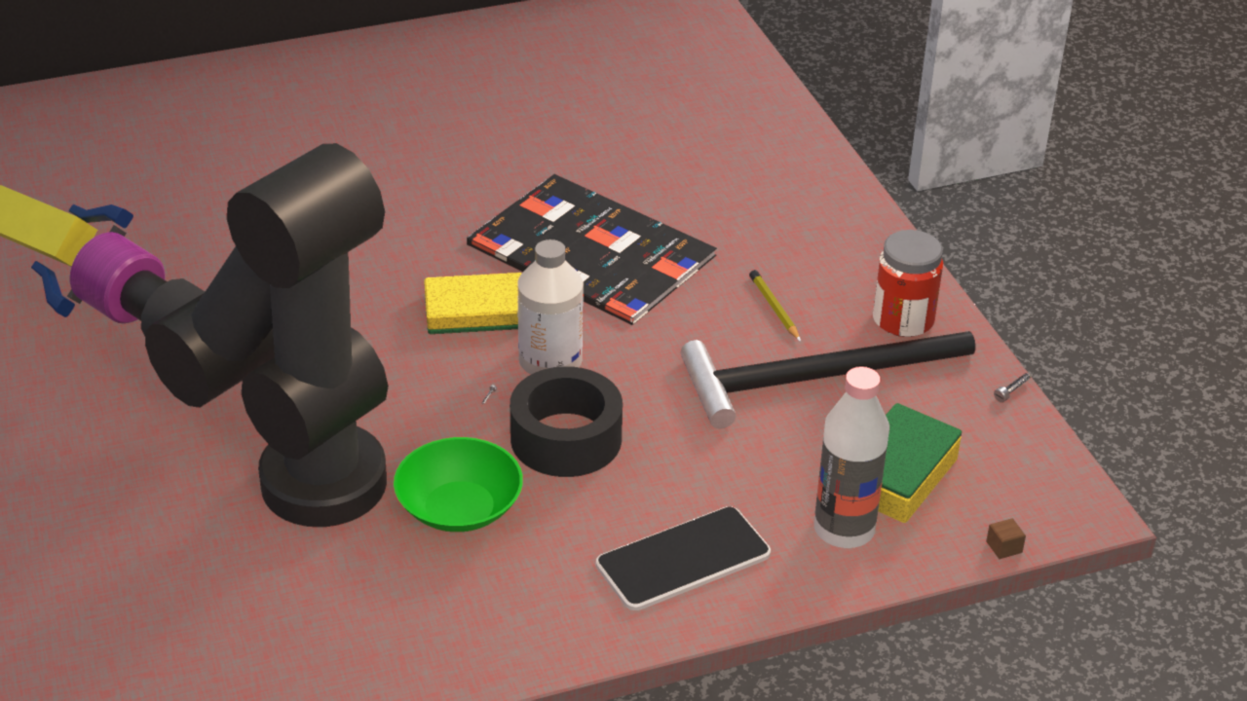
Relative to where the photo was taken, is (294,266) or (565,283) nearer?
(294,266)

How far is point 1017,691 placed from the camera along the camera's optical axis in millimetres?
2892

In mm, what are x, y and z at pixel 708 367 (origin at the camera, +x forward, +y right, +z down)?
(2124, 87, 17)

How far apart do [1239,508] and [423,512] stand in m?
1.655

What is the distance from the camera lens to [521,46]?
2.643m

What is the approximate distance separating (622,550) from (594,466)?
4.67 inches

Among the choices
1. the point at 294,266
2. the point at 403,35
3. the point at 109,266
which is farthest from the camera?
the point at 403,35

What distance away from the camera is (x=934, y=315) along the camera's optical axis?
2.208 meters

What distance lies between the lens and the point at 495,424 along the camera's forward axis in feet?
6.857

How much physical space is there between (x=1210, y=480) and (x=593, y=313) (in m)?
1.396

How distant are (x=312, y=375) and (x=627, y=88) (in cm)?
82.9

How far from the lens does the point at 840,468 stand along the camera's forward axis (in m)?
1.905

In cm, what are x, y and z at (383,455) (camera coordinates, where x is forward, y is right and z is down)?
(200.3, -23.1, 10.1)

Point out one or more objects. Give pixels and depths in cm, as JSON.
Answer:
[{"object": "bolt", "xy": [1004, 391], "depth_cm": 212.3}, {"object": "book", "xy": [597, 245], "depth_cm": 230.5}]

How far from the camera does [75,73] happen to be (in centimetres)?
256.9

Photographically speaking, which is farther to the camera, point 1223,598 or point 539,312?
point 1223,598

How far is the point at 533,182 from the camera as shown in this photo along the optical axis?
95.02 inches

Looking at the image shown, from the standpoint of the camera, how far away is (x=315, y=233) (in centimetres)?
175.1
